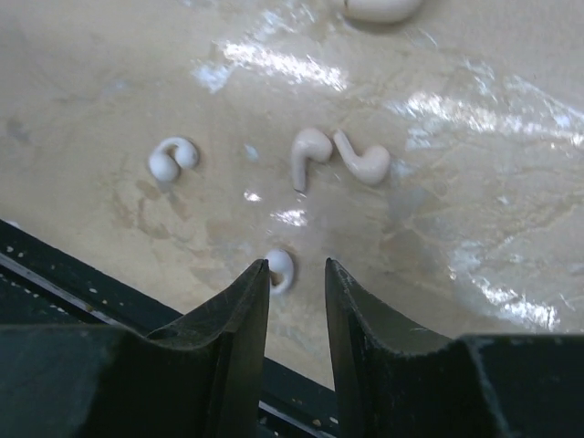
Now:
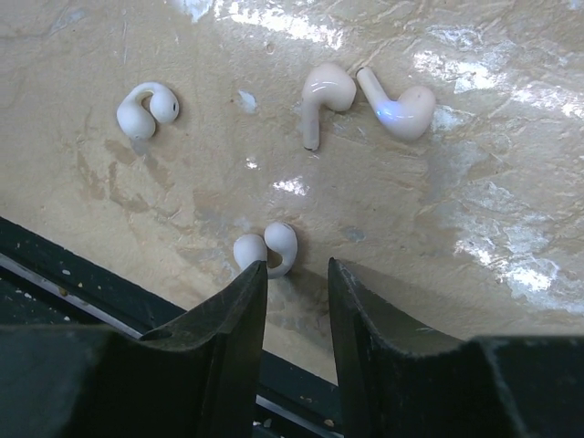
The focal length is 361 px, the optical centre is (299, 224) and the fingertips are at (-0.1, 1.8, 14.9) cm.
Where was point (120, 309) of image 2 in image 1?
[138, 323]
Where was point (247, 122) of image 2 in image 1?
[251, 169]
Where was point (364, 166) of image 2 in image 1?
[340, 203]
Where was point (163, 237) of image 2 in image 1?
[180, 259]
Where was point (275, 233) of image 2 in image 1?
[271, 255]
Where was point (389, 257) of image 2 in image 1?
[361, 275]
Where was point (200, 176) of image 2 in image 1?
[212, 210]
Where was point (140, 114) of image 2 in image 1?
[166, 161]
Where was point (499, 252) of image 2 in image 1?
[445, 271]
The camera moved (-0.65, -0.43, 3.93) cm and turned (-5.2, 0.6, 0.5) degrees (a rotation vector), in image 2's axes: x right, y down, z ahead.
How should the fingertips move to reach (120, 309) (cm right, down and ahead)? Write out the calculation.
In image 1: (138, 323)
Lens distortion: small
With the camera's turn undone = (138, 323) rotated by (5.2, -0.6, -0.5) degrees = (138, 290)
Parallax in y = 290 − 309 = -19 px
Pixels from centre = 290 − 224 = 66 px
Depth = (focal length × move down − pixels from centre × move ahead) ÷ parallax = (361 × (-0.43) − 66 × 3.93) ÷ (-19) = (-155.23 − 259.38) ÷ (-19) = -414.61 ÷ (-19) = 21.8 cm
Right of the camera = (x − centre x) × depth ÷ focal length = (120 − 299) × 21.8 ÷ 361 = -10.8 cm
Down from the camera = (y − centre y) × depth ÷ focal length = (309 − 224) × 21.8 ÷ 361 = 5.1 cm
Offset = (right, down, depth) − fingertips = (-10.8, 5.1, 21.8) − (-0.1, 1.8, 14.9) = (-10.7, 3.3, 6.9) cm
Would the fingertips close on that exact spot? no
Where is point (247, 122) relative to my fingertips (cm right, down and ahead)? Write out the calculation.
In image 1: (251, 169)
Lens distortion: small
With the camera's turn undone = (251, 169) rotated by (5.2, -0.6, -0.5) degrees = (246, 135)
Parallax in y = 135 − 122 = 13 px
Pixels from centre = 135 − 224 = -89 px
Depth = (focal length × move down − pixels from centre × move ahead) ÷ parallax = (361 × (-0.43) − (-89) × 3.93) ÷ 13 = (-155.23 − (-349.77)) ÷ 13 = 194.54 ÷ 13 = 15.0 cm
Right of the camera = (x − centre x) × depth ÷ focal length = (247 − 299) × 15.0 ÷ 361 = -2.2 cm
Down from the camera = (y − centre y) × depth ÷ focal length = (122 − 224) × 15.0 ÷ 361 = -4.2 cm
Offset = (right, down, depth) − fingertips = (-2.2, -4.2, 15.0) − (-0.1, 1.8, 14.9) = (-2.1, -6.0, 0.1) cm
Would the fingertips close on that exact spot? no
